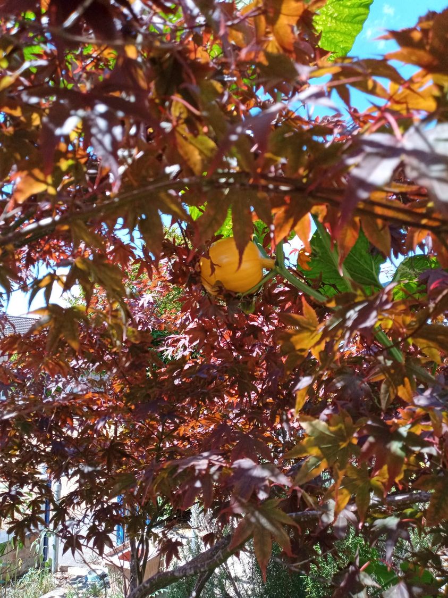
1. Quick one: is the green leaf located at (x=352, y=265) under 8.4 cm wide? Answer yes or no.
No
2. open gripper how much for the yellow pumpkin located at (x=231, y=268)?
The true width of the yellow pumpkin located at (x=231, y=268) is 8.8 cm.
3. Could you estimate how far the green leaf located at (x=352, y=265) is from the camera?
The green leaf located at (x=352, y=265) has a depth from the camera of 104.0 cm.
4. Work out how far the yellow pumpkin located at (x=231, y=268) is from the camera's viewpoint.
Seen from the camera, the yellow pumpkin located at (x=231, y=268) lies at a depth of 96.1 cm.
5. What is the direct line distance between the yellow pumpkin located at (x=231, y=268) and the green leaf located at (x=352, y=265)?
Going straight from the yellow pumpkin located at (x=231, y=268) to the green leaf located at (x=352, y=265) covers 21.8 cm.
